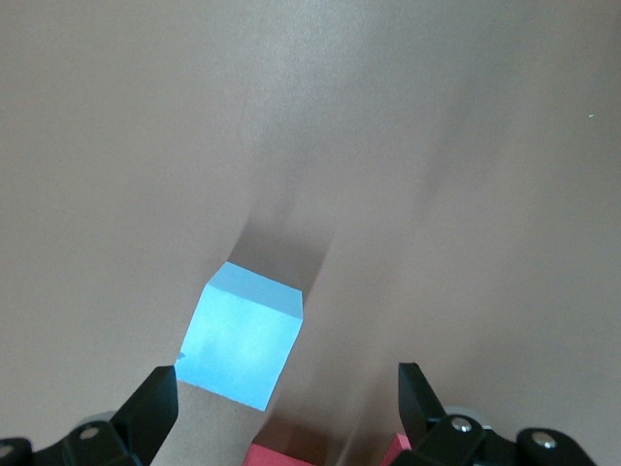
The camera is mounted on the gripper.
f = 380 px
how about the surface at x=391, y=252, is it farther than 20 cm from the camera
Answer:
yes
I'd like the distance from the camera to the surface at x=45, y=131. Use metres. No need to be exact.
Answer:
0.25 m
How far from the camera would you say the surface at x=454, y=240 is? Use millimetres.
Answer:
271 mm
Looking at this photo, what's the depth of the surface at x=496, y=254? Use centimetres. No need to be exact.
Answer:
27 cm
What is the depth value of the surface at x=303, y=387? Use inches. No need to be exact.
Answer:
11 in
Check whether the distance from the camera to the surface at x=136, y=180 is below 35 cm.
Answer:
yes
